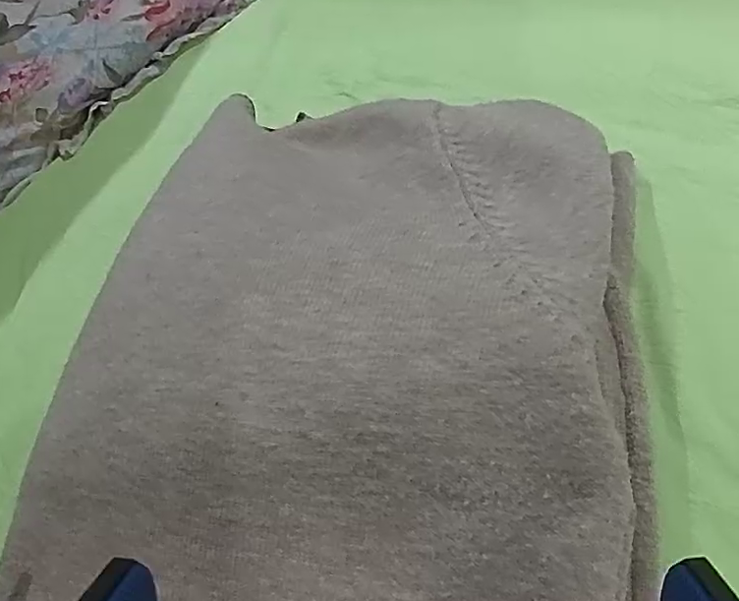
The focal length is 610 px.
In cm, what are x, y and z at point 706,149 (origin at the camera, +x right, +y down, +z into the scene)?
(17.1, -8.4, 27.3)

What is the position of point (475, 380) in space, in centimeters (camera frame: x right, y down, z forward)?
(3.0, 2.2, 16.7)

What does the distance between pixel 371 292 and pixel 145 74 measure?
0.46 meters

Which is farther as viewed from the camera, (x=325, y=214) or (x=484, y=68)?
(x=484, y=68)

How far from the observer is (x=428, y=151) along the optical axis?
0.823ft

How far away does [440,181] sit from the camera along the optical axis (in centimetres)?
24.1

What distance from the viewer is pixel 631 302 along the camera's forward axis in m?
0.23

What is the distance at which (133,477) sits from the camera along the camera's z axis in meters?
0.18

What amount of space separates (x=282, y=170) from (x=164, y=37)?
14.57 inches

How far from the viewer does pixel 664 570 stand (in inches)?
6.08

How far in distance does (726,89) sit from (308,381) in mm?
296

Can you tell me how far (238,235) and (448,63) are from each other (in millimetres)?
227

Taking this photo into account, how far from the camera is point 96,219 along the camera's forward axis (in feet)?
1.33

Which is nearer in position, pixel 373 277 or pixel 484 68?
pixel 373 277

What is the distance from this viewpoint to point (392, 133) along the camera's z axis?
275 millimetres

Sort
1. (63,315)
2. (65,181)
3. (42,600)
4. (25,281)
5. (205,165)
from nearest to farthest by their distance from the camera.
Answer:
(42,600)
(205,165)
(63,315)
(25,281)
(65,181)

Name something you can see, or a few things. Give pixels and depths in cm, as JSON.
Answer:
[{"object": "grey sweater", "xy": [355, 430], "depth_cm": 16.9}]

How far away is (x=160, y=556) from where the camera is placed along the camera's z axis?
0.17 m
